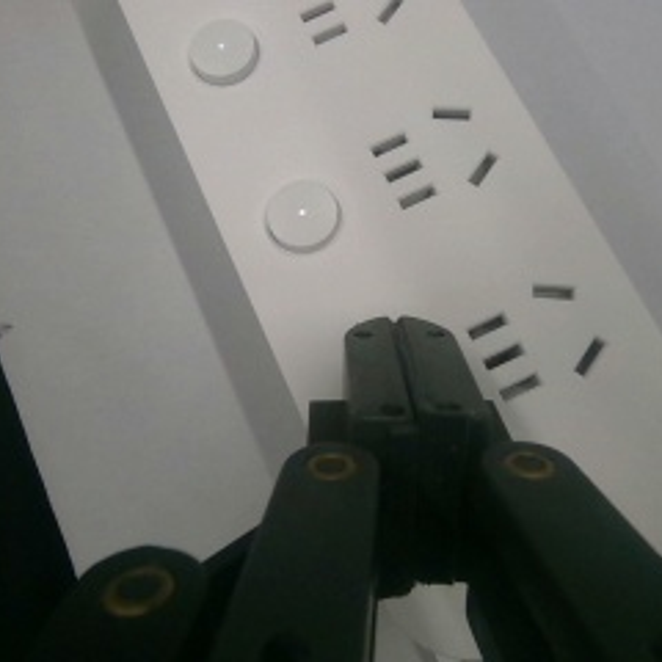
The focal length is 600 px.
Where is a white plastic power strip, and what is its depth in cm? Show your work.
Location: (340, 95)
Opposite edges: (280, 357), (569, 184)
Size in the image = √((569 - 280)² + (357 - 184)²) = 337 px
True size ≈ 6.6 cm
Distance from the camera = focal length × true size / size in the image = 600 × 6.6 / 337 = 11.8 cm
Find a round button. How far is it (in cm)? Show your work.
Location: (222, 48)
Opposite edges: (191, 52), (257, 52)
Size in the image = 257 - 191 = 66 px
True size ≈ 1.4 cm
Distance from the camera = focal length × true size / size in the image = 600 × 1.4 / 66 = 12.7 cm
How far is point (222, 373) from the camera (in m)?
0.147
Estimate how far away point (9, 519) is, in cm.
17.6
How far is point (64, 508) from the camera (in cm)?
14.2
